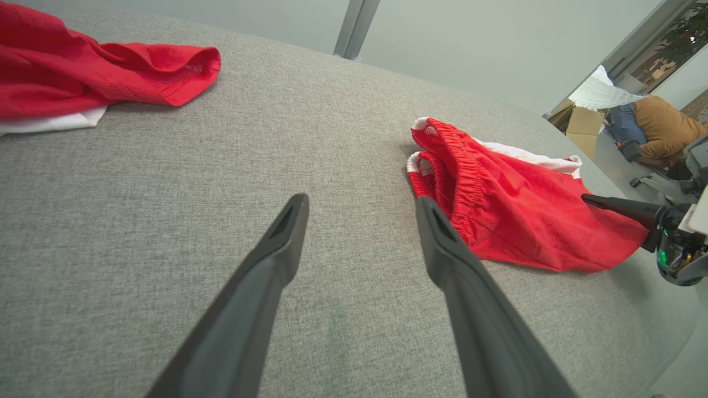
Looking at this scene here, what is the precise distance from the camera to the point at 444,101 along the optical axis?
1.197 ft

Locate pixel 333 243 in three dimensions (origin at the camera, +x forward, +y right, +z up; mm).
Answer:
(167, -12, -32)

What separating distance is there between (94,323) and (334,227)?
0.121 meters

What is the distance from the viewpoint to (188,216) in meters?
0.143

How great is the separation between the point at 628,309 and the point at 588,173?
246mm

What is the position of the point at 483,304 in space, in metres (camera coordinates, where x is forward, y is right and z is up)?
(0.066, 0.033, -0.028)

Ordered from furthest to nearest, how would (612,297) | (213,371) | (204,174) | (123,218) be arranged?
(612,297) → (204,174) → (123,218) → (213,371)

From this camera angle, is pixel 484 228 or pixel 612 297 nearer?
pixel 484 228

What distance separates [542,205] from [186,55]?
1.050 feet

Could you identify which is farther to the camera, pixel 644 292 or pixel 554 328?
pixel 644 292

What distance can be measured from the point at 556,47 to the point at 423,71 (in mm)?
406

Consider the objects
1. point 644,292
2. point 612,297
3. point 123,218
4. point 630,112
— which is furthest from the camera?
point 630,112

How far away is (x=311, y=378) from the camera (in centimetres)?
12.5

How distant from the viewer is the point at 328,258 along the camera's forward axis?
6.31 inches

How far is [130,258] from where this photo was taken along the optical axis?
0.122 metres

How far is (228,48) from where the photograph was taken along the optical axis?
0.848ft

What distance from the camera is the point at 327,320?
14.1 cm

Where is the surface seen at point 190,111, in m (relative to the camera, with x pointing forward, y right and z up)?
(0.186, -0.113, 0.056)

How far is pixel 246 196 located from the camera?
163 mm

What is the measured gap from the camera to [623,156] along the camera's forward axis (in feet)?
5.772

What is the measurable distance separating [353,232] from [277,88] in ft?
0.496

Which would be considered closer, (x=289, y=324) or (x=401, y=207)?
(x=289, y=324)

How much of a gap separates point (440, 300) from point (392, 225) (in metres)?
0.058
